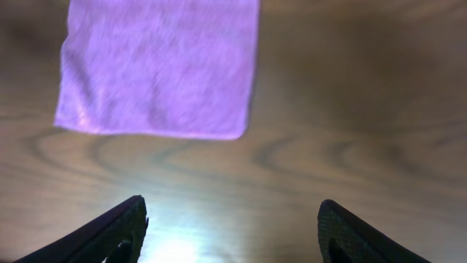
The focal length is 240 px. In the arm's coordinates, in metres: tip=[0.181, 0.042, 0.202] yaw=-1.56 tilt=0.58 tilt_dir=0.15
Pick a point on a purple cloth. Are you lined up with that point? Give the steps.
Purple cloth: at (159, 54)
Going straight down, the gripper lands at: (247, 181)
Gap right in the image ~ -0.123 m
Gap up in the image ~ 0.175 m
Image right, in the arm's axes = (cos(yaw), sin(yaw)) = (cos(-1.56), sin(-1.56)) = (0.011, -1.000)
Image up, in the arm's axes = (-sin(yaw), cos(yaw)) = (1.000, 0.011)
Move = gap right * image right + gap up * image up = -0.123 * (0.011, -1.000) + 0.175 * (1.000, 0.011) = (0.174, 0.125) m
Goal = tip + move = (0.181, 0.042) + (0.174, 0.125) = (0.355, 0.167) m
Length of the move = sqrt(0.174**2 + 0.125**2) = 0.214 m
Lined up (within 0.02 m)? 0.214 >= 0.02, so no
